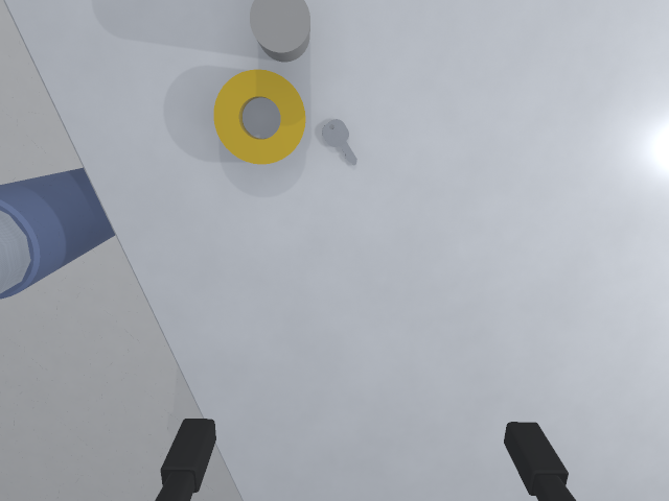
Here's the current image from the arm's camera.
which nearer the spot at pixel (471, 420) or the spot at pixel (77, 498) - The spot at pixel (471, 420)
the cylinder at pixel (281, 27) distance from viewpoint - 0.303 metres
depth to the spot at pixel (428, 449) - 0.466 metres
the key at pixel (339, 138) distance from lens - 0.372 metres
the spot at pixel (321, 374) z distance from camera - 0.435 metres
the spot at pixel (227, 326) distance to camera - 0.415 metres
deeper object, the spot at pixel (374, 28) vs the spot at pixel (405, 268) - The spot at pixel (405, 268)
